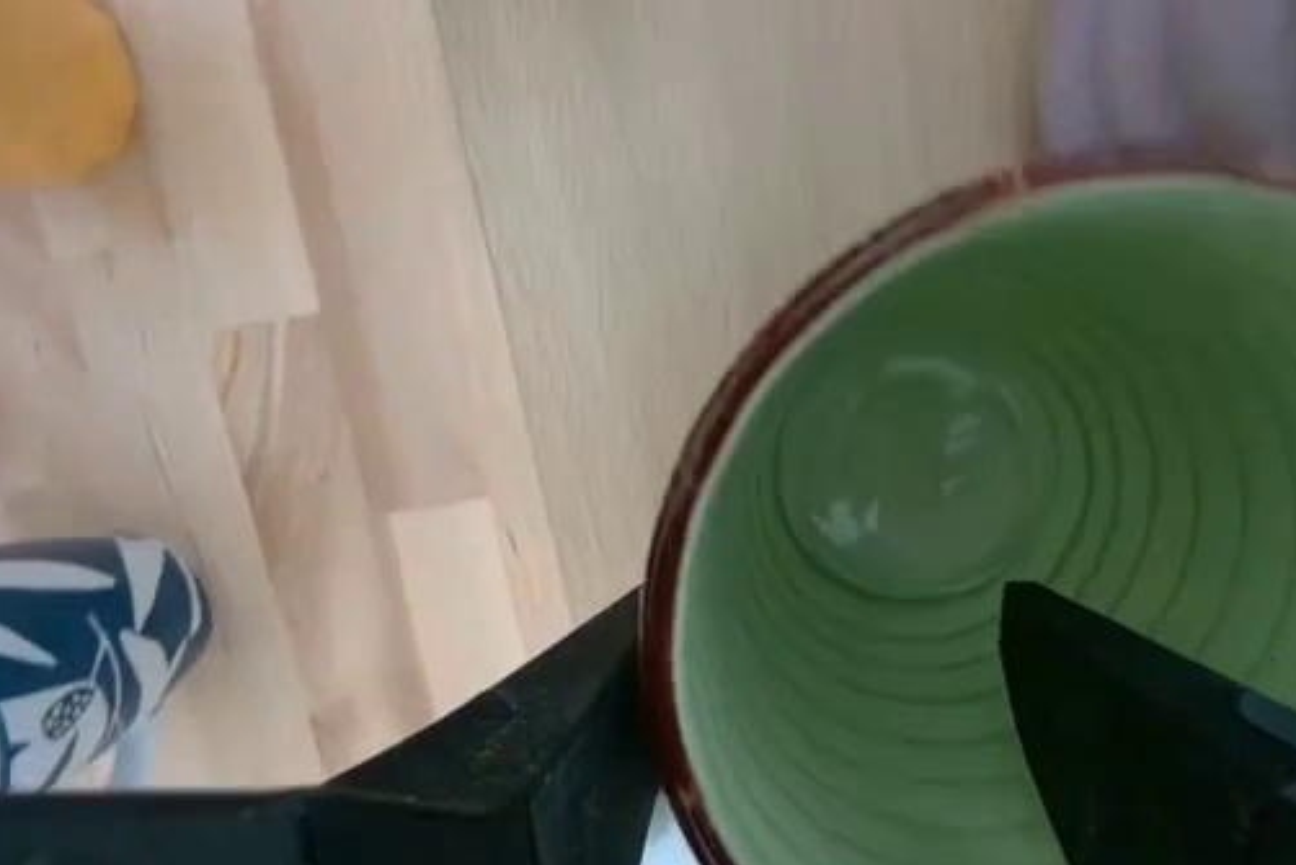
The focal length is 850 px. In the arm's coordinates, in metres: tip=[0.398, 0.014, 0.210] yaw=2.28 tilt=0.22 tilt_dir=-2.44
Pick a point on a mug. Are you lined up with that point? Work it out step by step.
Mug: at (78, 610)
Where the gripper would land: (794, 439)
Gap right in the picture ≈ -0.227 m
Gap up in the picture ≈ -0.049 m
Picture right, in the arm's axes = (cos(yaw), sin(yaw)) = (cos(2.28), sin(2.28)) = (-0.651, 0.759)
Picture up, in the arm's axes = (-sin(yaw), cos(yaw)) = (-0.759, -0.651)
Move = gap right × picture right + gap up × picture up = -0.227 × (-0.651, 0.759) + (-0.049) × (-0.759, -0.651) = (0.185, -0.140) m
New position = tip + move = (0.398, 0.014) + (0.185, -0.140) = (0.583, -0.126) m
Length of the move = √(0.185² + (-0.140)²) = 0.232 m
Lined up (within 0.02 m)? 0.232 ≥ 0.02, so no
